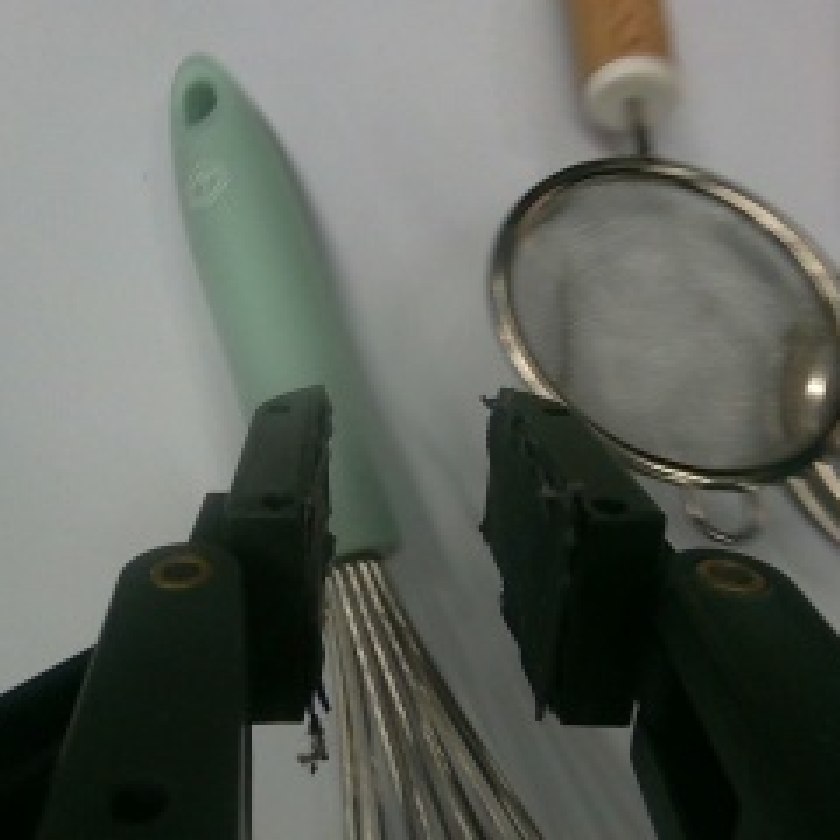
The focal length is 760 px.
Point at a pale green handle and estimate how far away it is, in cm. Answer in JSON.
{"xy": [246, 211], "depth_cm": 16.4}
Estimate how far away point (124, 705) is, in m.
0.056
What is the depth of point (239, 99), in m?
0.183
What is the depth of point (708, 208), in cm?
15.2
